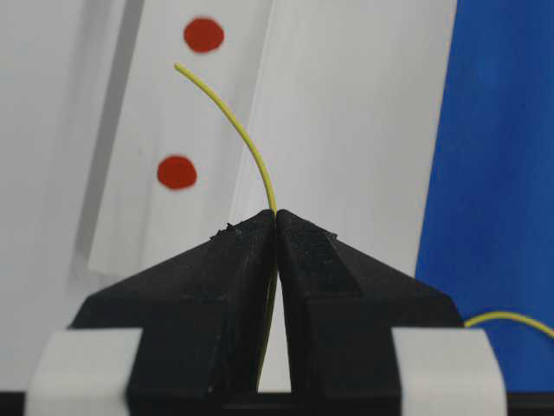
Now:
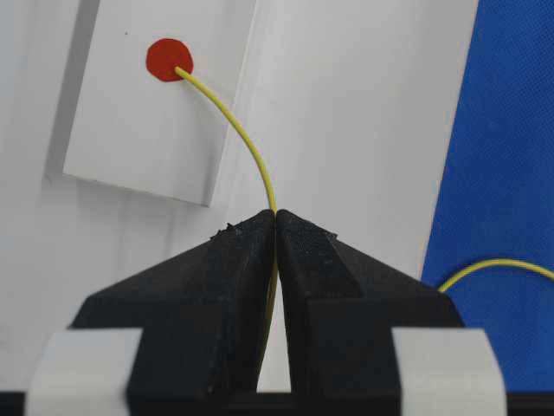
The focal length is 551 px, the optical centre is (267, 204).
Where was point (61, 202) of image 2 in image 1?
[85, 293]
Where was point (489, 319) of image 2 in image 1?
hidden
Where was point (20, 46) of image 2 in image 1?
[49, 160]
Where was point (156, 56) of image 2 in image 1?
[165, 169]
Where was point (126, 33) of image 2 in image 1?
[140, 151]
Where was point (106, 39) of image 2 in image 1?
[123, 156]
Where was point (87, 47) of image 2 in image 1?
[106, 159]
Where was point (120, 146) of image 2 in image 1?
[136, 247]
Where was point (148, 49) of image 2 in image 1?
[158, 164]
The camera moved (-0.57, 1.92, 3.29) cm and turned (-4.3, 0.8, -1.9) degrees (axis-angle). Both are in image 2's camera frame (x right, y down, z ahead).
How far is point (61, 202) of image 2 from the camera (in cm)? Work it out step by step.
Match in image 1: (85, 293)
Lens distortion: small
Without the rotation = (85, 293) rotated by (4.3, -0.8, 1.9) degrees = (76, 245)
Disparity in y = 245 - 202 = 43 px
Pixels from centre = 245 - 204 = 41 px
Depth = (focal length * move down - pixels from centre * move ahead) / disparity = (551 * 1.92 - 41 * 3.29) / 43 = (1057.92 - 134.89) / 43 = 923.03 / 43 = 21.5 cm
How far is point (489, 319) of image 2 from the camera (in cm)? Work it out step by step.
Match in image 1: hidden, so can't triangulate
Depth by eye: about 23.3 cm
